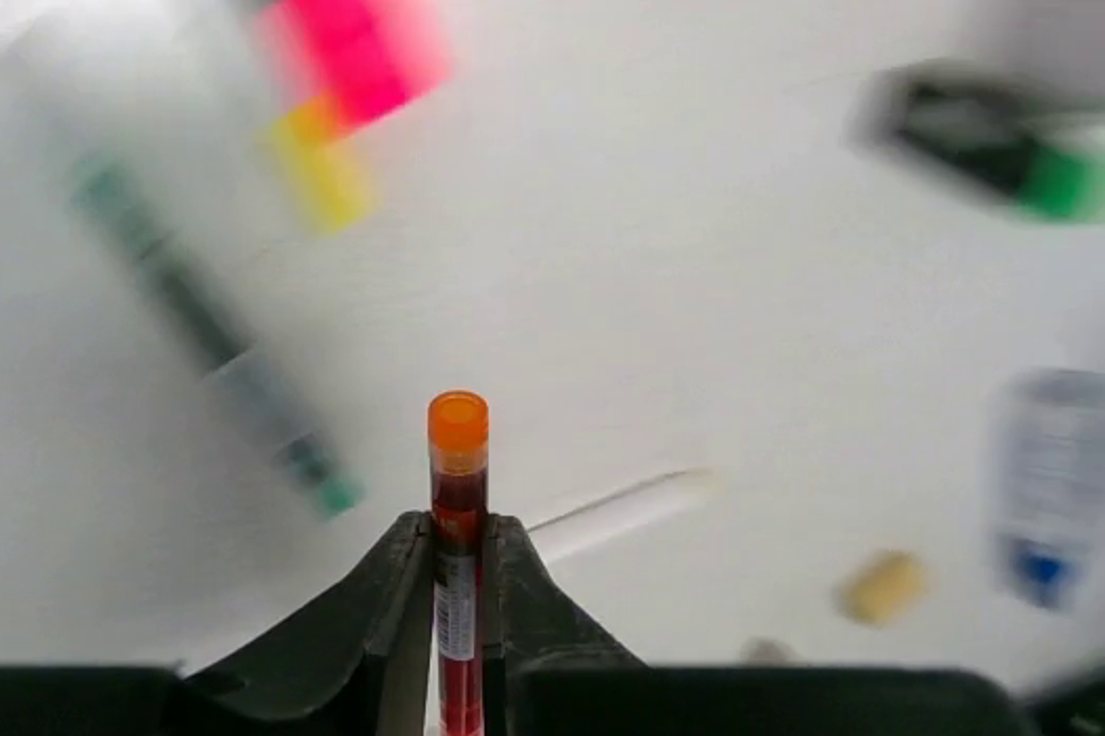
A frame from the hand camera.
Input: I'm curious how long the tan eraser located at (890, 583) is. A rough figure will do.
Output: About 4 centimetres
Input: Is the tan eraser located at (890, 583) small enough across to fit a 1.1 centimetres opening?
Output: No
